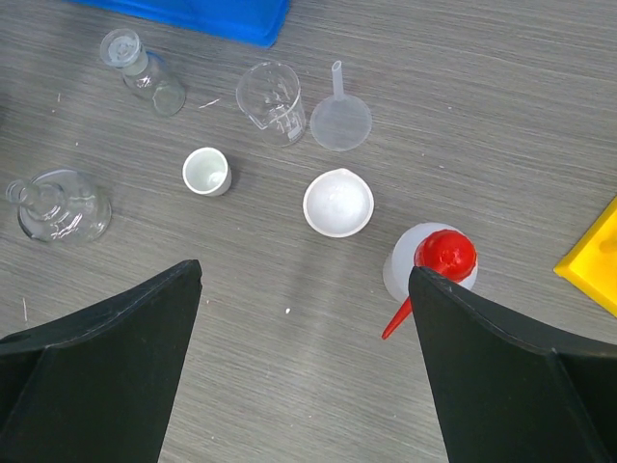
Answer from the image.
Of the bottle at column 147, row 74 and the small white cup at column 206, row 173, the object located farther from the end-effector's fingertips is the bottle.
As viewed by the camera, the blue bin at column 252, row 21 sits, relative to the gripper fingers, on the left.
